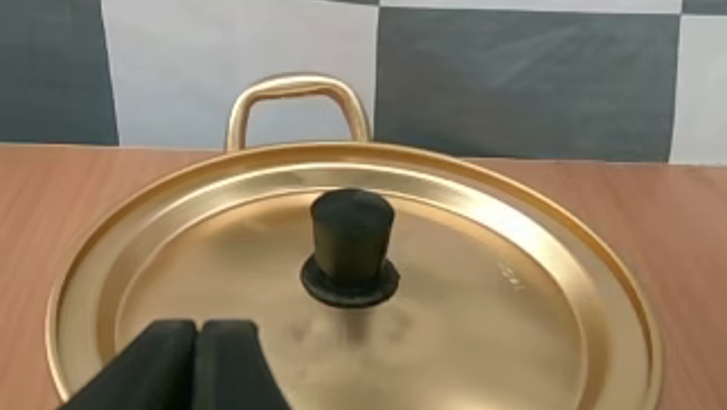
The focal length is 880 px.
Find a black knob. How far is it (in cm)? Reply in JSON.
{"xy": [349, 271], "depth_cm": 24.3}
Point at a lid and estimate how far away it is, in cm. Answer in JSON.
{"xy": [458, 343], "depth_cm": 23.6}
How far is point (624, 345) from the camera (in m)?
0.23
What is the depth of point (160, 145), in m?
0.52
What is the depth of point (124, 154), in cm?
45.9
